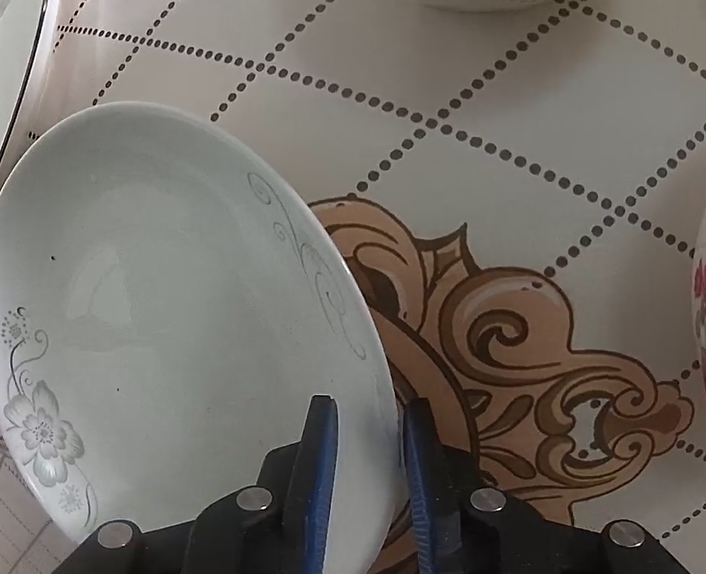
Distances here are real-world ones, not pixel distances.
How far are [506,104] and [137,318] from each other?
0.154 metres

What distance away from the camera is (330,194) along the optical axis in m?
0.144

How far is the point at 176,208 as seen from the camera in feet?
0.494

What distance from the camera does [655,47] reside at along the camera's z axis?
106 millimetres

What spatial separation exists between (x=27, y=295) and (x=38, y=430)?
0.068 metres

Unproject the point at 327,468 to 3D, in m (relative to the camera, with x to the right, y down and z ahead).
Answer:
(-0.006, 0.038, 0.090)

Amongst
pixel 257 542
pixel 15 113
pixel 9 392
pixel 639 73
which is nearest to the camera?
pixel 257 542

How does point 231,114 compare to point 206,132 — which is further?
point 231,114

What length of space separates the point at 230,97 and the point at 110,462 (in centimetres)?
16.7

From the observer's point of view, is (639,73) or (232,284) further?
(232,284)

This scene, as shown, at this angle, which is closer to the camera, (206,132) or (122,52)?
(206,132)

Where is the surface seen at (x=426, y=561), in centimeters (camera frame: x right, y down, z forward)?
(1.3, 4.8, 6.9)

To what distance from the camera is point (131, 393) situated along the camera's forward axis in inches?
6.89

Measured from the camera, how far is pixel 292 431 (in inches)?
5.96

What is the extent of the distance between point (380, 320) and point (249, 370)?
0.050m

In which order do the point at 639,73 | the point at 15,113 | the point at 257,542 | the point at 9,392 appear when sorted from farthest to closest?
1. the point at 9,392
2. the point at 15,113
3. the point at 639,73
4. the point at 257,542

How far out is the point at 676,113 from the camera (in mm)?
108

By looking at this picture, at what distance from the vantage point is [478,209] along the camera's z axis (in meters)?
0.132

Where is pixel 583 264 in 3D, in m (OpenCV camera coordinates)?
(0.069, -0.007, 0.125)

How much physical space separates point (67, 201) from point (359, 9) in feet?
0.439

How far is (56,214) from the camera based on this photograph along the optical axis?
16.1 cm

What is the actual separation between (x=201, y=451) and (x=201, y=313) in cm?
5.7

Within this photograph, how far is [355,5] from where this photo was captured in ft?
0.431
